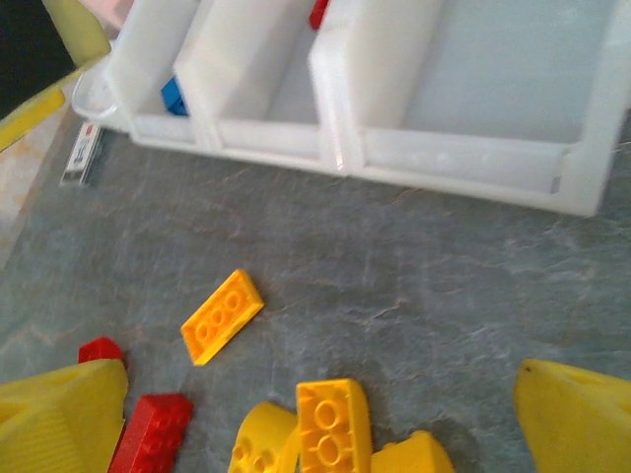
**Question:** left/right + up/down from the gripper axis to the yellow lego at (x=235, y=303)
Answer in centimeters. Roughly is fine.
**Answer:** Left: 6 centimeters, down: 9 centimeters

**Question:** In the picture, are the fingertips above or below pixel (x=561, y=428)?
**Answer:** Above

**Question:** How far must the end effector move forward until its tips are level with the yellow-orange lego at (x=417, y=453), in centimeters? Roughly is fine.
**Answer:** 4 centimeters

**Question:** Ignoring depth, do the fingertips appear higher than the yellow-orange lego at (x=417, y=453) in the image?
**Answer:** Yes

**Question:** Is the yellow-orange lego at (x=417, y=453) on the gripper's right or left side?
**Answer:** Right

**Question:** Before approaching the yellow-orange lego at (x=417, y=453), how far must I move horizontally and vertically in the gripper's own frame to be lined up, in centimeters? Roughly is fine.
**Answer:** Right: 4 centimeters, down: 9 centimeters

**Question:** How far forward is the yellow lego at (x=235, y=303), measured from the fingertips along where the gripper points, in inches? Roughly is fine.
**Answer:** 6 inches

